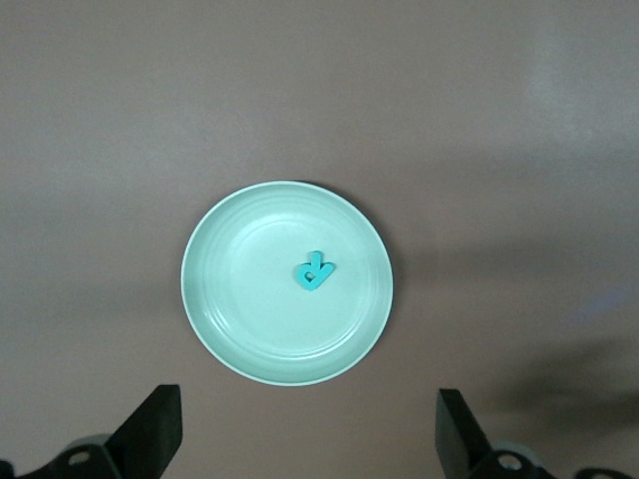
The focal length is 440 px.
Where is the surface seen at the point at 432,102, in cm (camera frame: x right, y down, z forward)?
(10.3, -12.5, 39.3)

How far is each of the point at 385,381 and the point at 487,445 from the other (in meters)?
0.34

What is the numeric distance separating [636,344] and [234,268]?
0.41 m

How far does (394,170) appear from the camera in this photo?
406mm

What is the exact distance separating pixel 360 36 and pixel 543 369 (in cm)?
37.2

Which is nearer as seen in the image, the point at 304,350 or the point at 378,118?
the point at 378,118

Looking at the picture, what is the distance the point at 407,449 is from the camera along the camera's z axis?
18.01 inches

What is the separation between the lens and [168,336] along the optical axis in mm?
453

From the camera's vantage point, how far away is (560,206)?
401 millimetres

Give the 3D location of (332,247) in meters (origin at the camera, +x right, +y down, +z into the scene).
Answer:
(0.013, 0.008, 0.418)

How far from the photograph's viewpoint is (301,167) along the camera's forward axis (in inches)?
16.23

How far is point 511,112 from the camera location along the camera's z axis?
390 millimetres

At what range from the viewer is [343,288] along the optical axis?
424 millimetres

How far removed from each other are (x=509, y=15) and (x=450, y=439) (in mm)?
380

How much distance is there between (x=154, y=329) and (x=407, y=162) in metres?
0.31

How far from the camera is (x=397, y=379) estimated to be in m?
0.44

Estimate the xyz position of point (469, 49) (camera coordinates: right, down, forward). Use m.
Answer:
(0.134, -0.170, 0.383)

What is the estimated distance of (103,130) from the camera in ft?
1.38

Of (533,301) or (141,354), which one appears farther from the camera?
(141,354)

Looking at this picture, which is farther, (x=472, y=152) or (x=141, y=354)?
(x=141, y=354)
